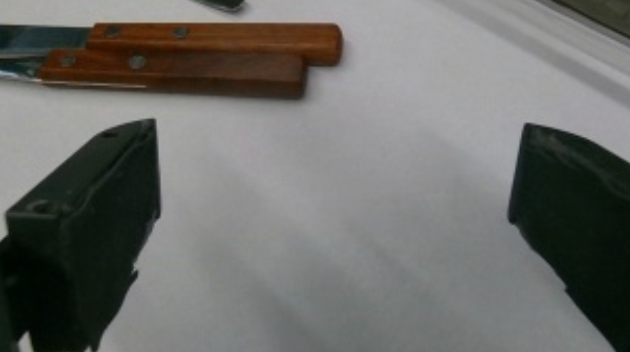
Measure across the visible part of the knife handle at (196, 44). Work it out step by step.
Actual size ≈ 9.5 cm
Opposite edges: (88, 44), (341, 44)
Size in pixels = 341 − 88 = 253 px
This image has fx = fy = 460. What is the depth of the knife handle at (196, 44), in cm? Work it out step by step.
Depth = focal length × actual size ÷ size in pixels = 460 × 9.5 ÷ 253 = 17.3 cm
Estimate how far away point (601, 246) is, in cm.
7.2
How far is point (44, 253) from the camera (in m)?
0.061
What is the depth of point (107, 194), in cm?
7.1
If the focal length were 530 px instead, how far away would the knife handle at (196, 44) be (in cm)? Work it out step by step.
Depth = focal length × actual size ÷ size in pixels = 530 × 9.5 ÷ 253 = 19.9 cm
